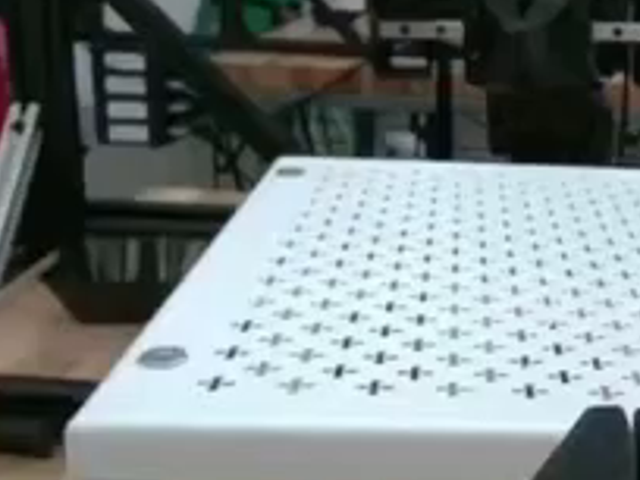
- sensor-to-spot at pixel (534, 73) distance: 53.3 cm
- depth at the spot at pixel (378, 211): 33.9 cm
- line length the spot at pixel (534, 73) to the spot at pixel (108, 465): 38.6 cm
